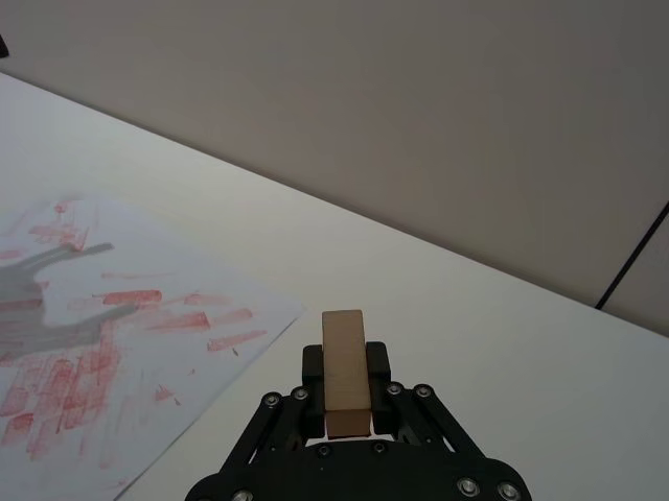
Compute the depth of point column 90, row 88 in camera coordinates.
About 21.4 inches.
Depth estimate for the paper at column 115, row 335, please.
About 11.1 inches.
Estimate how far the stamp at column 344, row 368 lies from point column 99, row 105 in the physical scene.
About 22.4 inches.
